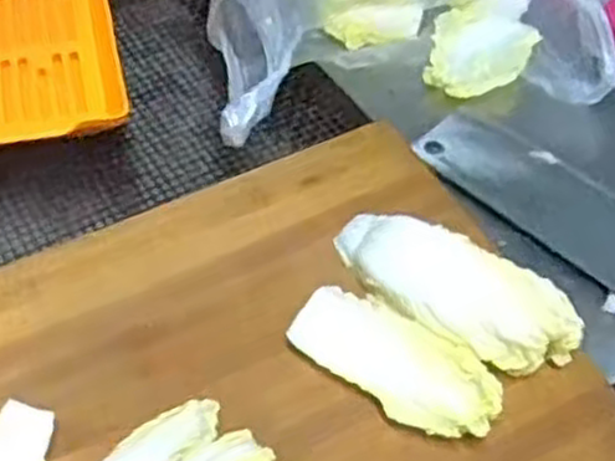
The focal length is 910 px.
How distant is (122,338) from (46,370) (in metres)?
0.05

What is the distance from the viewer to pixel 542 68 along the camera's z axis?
2.199 feet

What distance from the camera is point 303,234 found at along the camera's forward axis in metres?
0.57

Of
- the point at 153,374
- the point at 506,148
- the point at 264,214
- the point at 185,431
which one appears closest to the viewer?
the point at 185,431

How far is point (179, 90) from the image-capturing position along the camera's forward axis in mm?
711

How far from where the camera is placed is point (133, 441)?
1.517ft

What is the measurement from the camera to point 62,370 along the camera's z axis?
1.681 feet

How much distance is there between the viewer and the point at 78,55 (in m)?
0.69

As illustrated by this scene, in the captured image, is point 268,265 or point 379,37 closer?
point 268,265

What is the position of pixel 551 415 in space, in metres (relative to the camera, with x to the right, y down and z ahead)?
(0.130, 0.098, 0.496)

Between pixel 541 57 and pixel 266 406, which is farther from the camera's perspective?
pixel 541 57

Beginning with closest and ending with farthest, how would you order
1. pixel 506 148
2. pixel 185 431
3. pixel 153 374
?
pixel 185 431
pixel 153 374
pixel 506 148

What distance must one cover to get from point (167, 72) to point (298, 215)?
22.0 centimetres

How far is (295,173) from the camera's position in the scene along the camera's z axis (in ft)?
1.92

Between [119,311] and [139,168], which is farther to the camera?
[139,168]

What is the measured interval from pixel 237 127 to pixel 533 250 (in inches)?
8.16

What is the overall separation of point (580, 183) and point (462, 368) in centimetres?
18.9

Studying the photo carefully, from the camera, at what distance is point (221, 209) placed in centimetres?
56.9

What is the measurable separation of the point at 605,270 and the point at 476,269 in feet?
0.49

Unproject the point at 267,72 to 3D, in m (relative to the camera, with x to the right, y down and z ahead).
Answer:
(-0.026, -0.104, 0.591)

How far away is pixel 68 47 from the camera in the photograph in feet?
2.27

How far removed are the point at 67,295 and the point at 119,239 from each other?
46 mm

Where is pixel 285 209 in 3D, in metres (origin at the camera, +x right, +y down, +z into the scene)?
(-0.014, -0.014, 0.573)
